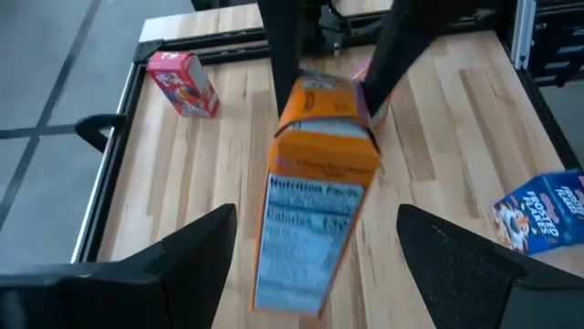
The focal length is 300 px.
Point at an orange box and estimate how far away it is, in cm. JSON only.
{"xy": [323, 154], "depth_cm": 10.2}
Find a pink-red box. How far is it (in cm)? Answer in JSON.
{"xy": [175, 68], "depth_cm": 46.4}
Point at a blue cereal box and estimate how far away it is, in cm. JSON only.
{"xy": [538, 218], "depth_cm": 32.6}
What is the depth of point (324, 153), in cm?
10.1
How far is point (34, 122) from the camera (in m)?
1.888
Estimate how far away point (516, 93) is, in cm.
50.6
